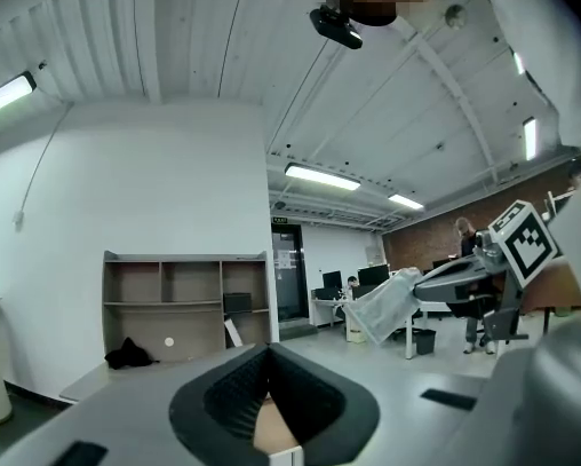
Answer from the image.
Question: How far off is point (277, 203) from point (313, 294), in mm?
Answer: 2507 millimeters

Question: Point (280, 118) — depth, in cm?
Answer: 190.1 centimeters

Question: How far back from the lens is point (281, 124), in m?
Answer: 1.982 meters

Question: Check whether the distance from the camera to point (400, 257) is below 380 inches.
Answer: Yes

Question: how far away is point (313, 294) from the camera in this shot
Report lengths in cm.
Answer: 422.9 centimeters

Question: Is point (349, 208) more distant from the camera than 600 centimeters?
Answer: No

